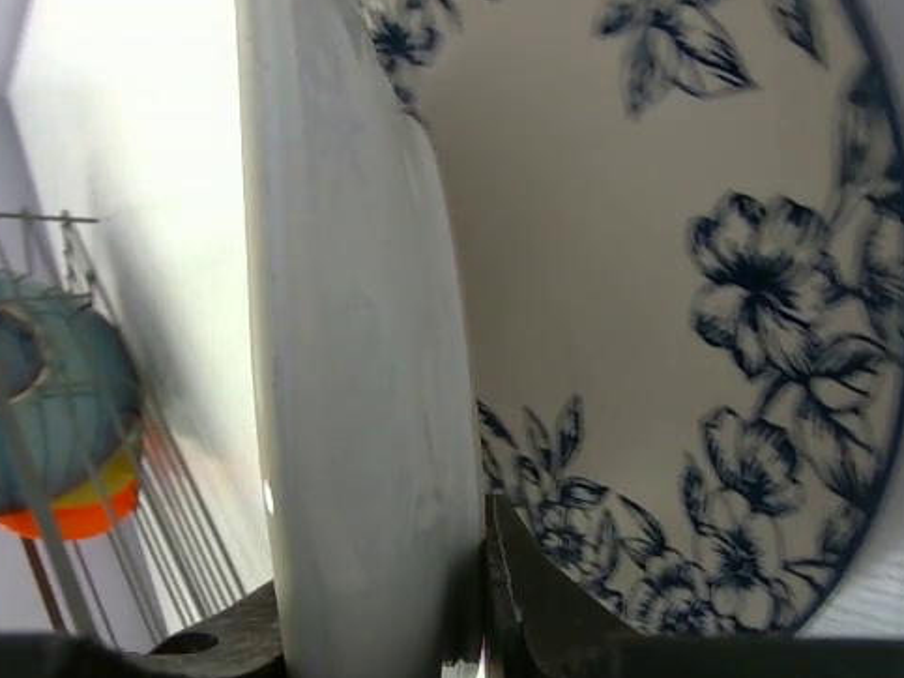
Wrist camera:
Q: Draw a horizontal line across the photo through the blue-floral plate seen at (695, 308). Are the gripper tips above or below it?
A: below
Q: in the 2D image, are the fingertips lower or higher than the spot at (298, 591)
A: higher
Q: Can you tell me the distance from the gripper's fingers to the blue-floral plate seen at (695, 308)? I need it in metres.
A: 0.068 m
